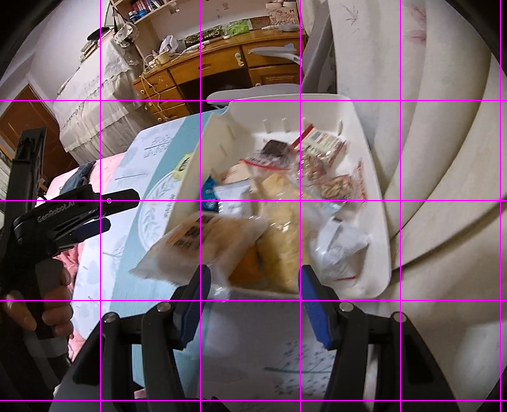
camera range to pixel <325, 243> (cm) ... 18.2
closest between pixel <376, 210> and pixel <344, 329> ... pixel <344, 329>
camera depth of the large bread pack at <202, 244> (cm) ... 16.7
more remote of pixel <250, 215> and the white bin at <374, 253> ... pixel <250, 215>
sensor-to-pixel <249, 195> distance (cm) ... 25.0
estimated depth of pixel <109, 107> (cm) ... 99.7
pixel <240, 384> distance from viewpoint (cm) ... 19.0
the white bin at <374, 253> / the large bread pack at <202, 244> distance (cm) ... 17.4
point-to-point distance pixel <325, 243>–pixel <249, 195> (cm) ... 11.5
